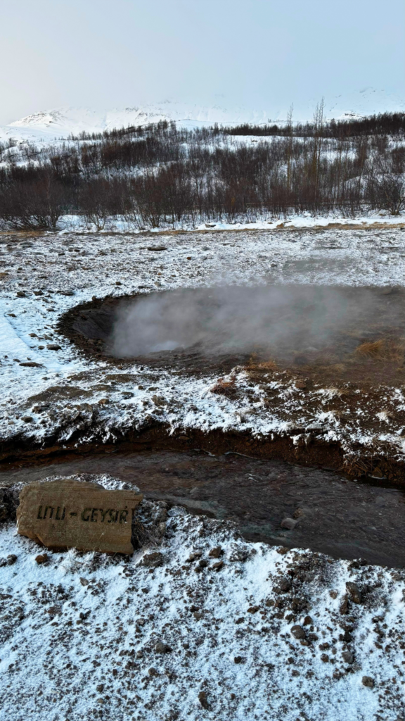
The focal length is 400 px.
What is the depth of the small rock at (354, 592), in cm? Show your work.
Edge pixels: (350, 581), (358, 603)
Real span ≈ 16.1 cm
Span in pixels = √((358 − 350)² + (603 − 581)²) = 23 px
Depth = focal length × real span / span in pixels = 400 × 16.1 / 23 = 280.0 cm
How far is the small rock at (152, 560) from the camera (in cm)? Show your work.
Edge pixels: (142, 559), (164, 559)
Real span ≈ 17.2 cm
Span in pixels = 164 − 142 = 22 px
Depth = focal length × real span / span in pixels = 400 × 17.2 / 22 = 312.7 cm
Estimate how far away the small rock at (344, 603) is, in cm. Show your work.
Edge pixels: (345, 594), (345, 614)
Real span ≈ 13.7 cm
Span in pixels = 614 − 594 = 20 px
Depth = focal length × real span / span in pixels = 400 × 13.7 / 20 = 274.0 cm
